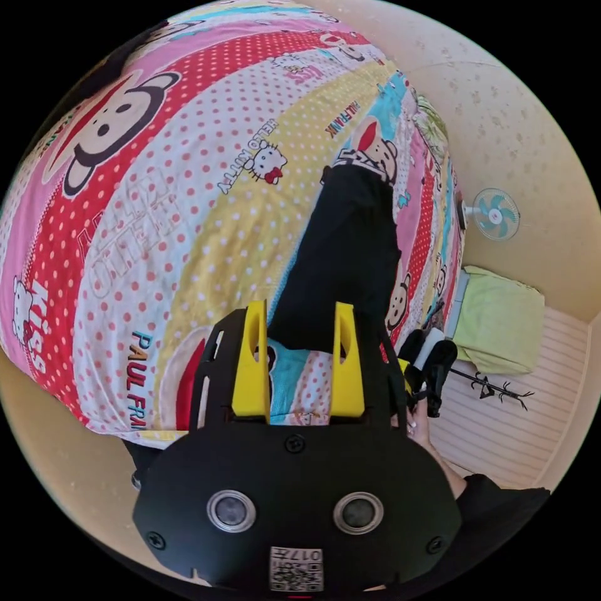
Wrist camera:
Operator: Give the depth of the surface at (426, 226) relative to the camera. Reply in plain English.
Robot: 16.9 inches, roughly.
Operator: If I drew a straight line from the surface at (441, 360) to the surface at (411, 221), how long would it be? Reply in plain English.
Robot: Around 16.2 inches.
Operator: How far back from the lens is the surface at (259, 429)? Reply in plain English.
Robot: Looks like 1.9 inches.
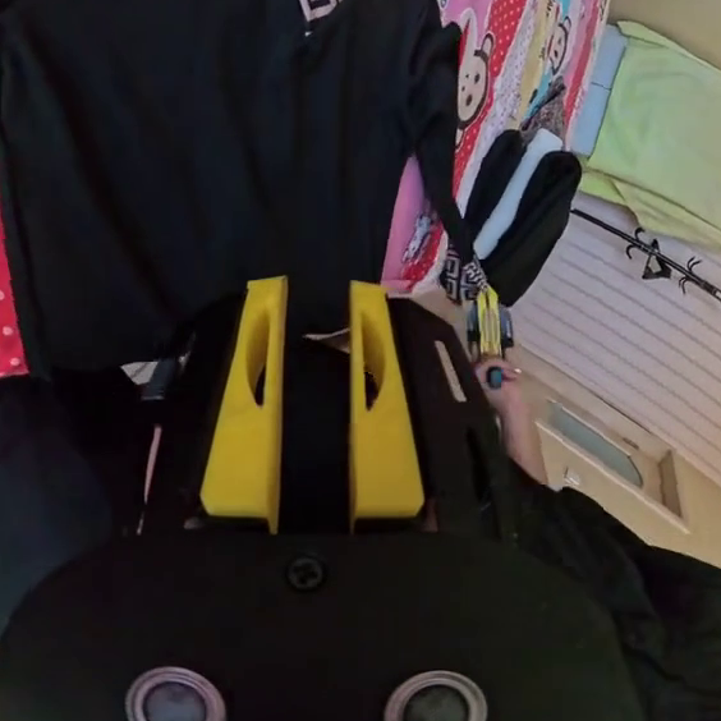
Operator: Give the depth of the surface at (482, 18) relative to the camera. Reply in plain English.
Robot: 12.8 inches, roughly.
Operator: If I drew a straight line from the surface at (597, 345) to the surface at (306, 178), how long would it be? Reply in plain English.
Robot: Around 96.9 inches.
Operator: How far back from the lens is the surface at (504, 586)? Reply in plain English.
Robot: Looks like 2.1 inches.
